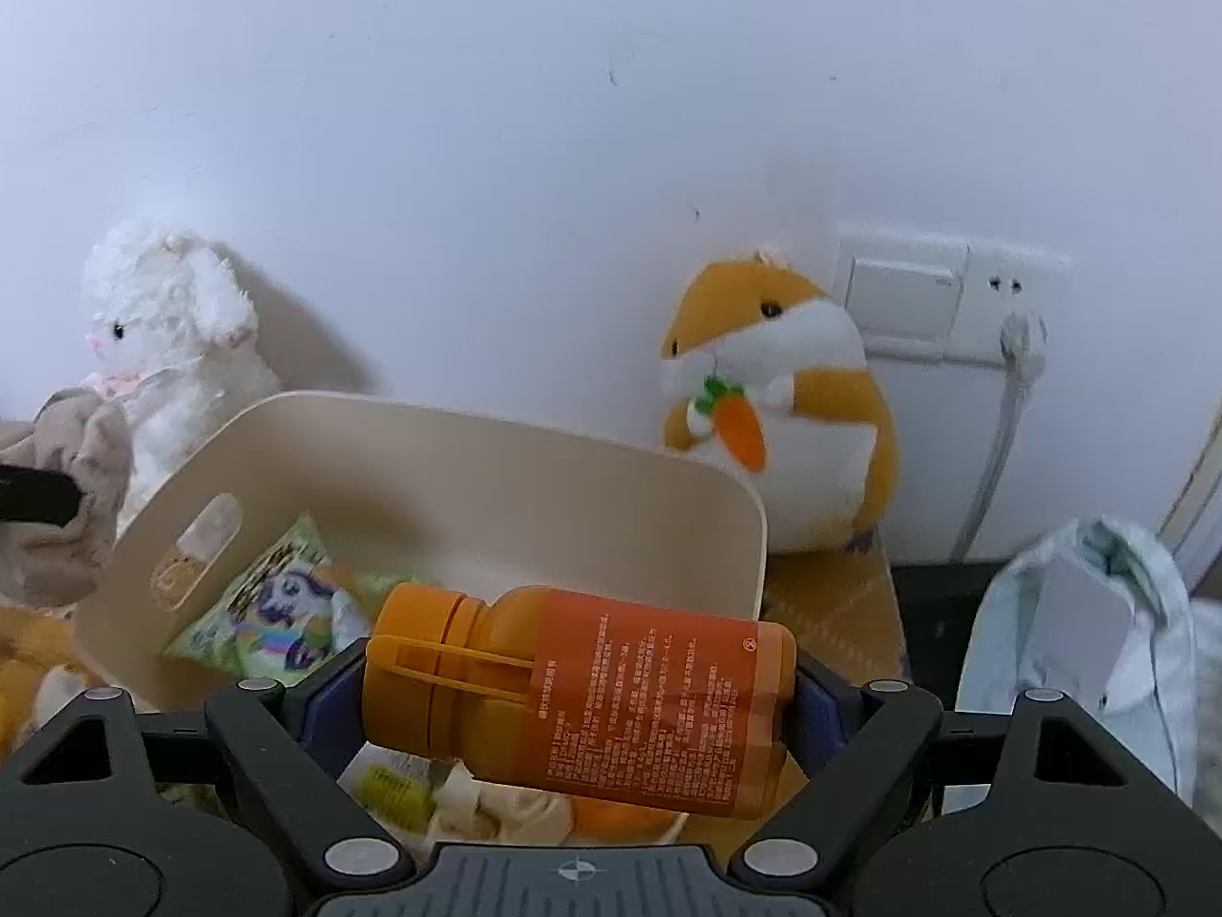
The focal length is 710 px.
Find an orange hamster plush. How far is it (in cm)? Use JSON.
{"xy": [773, 391], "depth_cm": 35.1}
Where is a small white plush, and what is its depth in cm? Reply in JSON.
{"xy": [171, 315], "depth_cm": 35.0}
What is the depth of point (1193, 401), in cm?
41.5
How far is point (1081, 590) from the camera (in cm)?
32.4
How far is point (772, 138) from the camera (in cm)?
34.6
